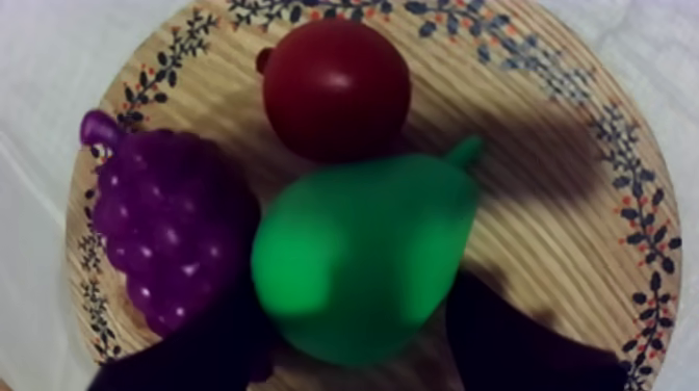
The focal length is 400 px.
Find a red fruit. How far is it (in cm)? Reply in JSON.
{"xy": [332, 88], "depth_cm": 11.9}
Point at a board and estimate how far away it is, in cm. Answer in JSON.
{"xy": [583, 260], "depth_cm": 15.0}
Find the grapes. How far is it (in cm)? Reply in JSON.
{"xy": [172, 234], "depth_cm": 13.1}
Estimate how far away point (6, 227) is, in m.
0.227
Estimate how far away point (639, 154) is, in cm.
13.4
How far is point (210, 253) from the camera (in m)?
0.133
